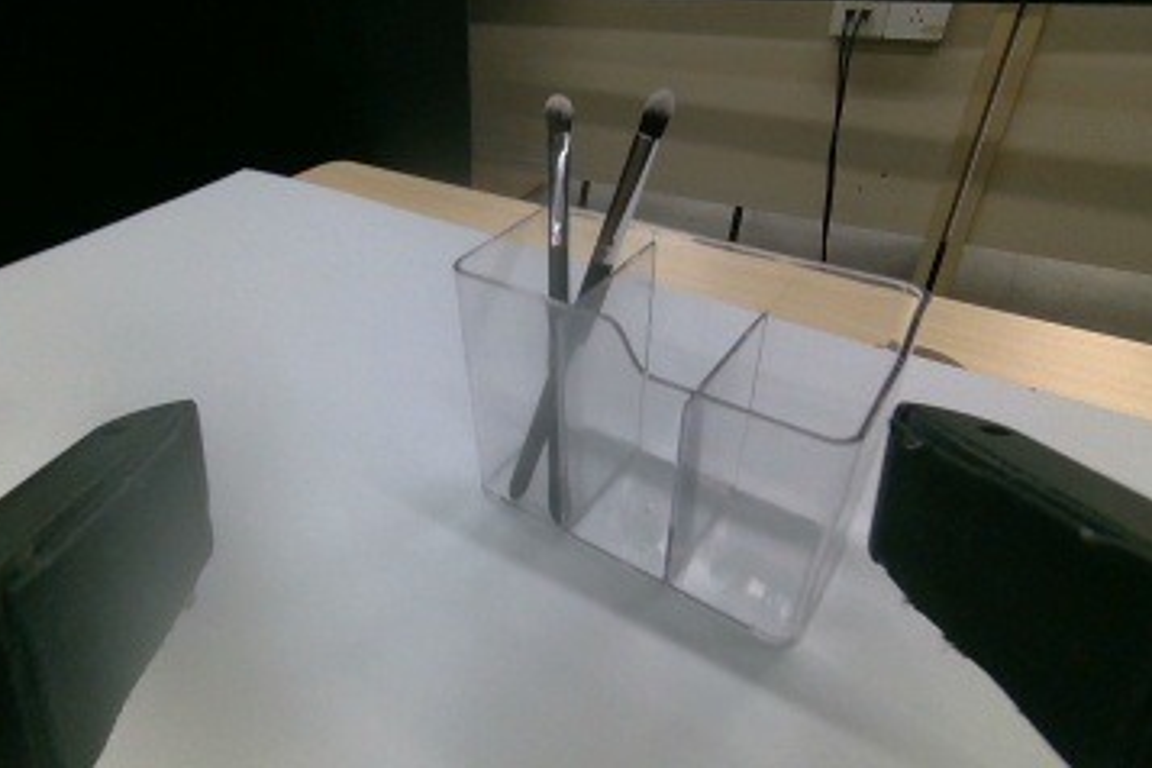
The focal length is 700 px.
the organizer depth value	193 mm
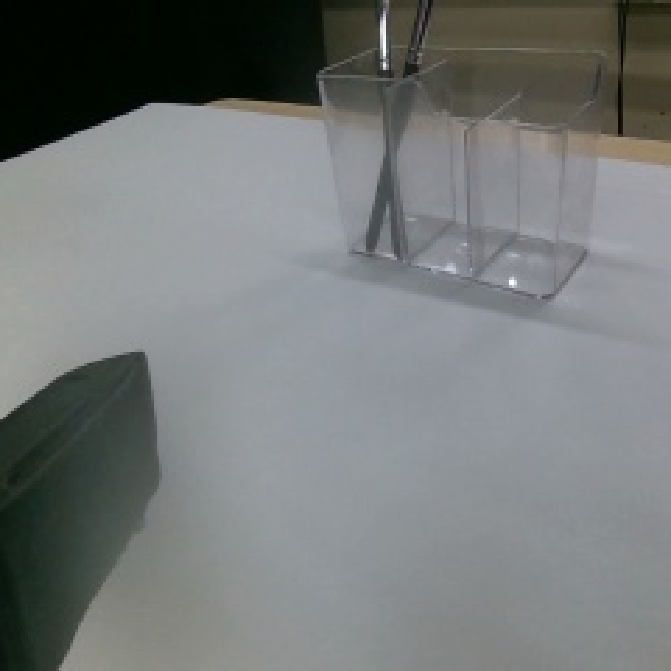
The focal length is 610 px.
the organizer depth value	270 mm
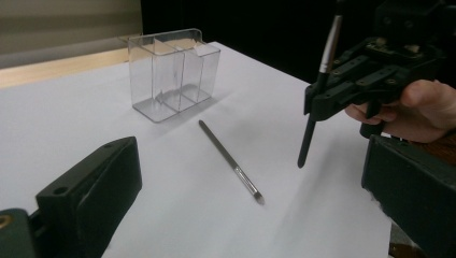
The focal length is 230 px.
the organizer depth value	289 mm
